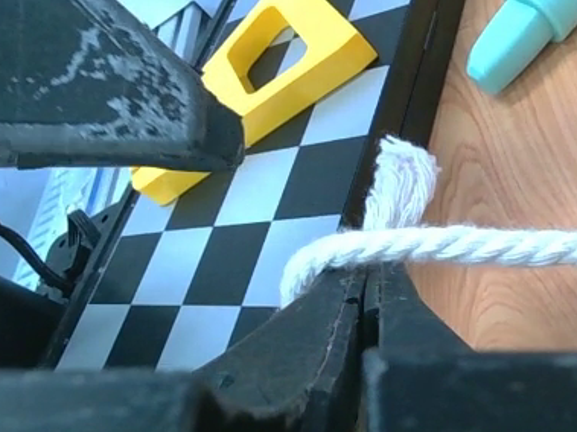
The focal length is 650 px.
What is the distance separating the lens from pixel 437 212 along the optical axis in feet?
0.842

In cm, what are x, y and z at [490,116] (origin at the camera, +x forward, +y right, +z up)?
(26.3, 8.5, 4.2)

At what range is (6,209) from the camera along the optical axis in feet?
1.712

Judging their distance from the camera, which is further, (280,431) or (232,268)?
(232,268)

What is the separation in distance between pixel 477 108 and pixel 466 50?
4.0 centimetres

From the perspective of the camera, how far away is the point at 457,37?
0.304m

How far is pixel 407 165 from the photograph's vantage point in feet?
0.510

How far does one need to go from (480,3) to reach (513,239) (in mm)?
233

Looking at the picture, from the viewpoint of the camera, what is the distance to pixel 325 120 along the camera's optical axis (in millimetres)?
272

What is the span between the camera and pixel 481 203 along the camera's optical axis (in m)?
0.243

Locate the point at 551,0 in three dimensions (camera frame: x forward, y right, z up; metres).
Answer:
(0.238, 0.103, 0.084)

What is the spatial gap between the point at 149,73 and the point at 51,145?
0.018 meters

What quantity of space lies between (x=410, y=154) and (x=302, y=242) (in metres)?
0.090

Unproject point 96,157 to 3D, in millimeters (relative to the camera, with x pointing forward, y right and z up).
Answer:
(105, -29, 9)

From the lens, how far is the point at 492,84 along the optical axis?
0.253m

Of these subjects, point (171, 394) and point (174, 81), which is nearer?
point (171, 394)

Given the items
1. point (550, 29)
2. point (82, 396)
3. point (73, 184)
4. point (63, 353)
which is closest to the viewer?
point (82, 396)

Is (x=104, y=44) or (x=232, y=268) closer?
(x=104, y=44)

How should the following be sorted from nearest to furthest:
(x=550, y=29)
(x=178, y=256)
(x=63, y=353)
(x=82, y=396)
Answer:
(x=82, y=396) → (x=550, y=29) → (x=178, y=256) → (x=63, y=353)

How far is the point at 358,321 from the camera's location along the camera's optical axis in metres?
0.100

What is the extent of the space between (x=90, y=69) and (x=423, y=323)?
6.3 centimetres

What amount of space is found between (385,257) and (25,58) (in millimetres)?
68

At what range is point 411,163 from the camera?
0.513 ft
